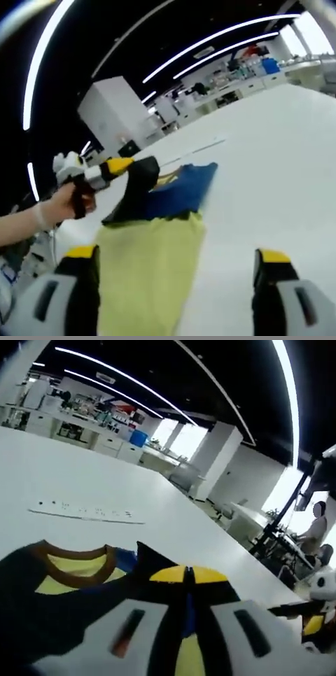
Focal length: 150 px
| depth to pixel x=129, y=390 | 4.46 m |
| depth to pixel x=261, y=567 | 0.48 m |
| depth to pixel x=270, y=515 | 2.93 m |
